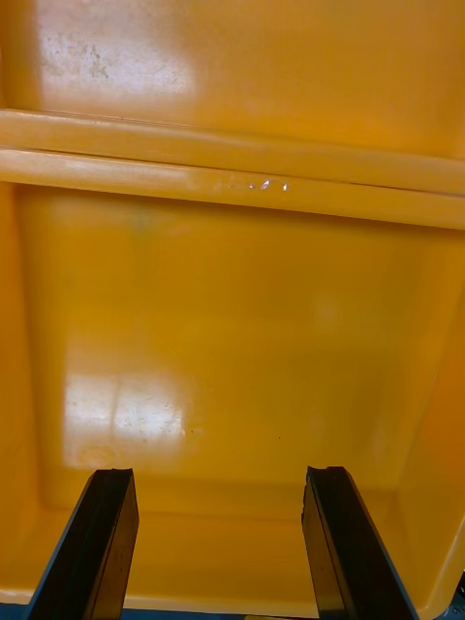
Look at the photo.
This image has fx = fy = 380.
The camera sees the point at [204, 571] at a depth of 0.298 metres.
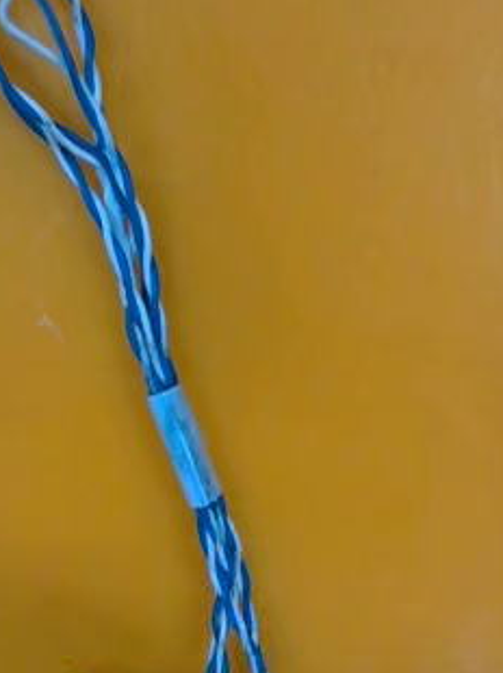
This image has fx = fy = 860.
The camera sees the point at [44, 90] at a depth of 0.131 metres.
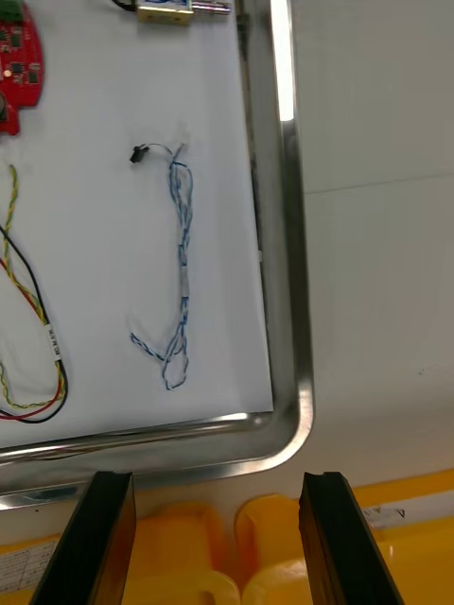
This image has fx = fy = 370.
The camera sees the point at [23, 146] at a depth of 0.217 metres.
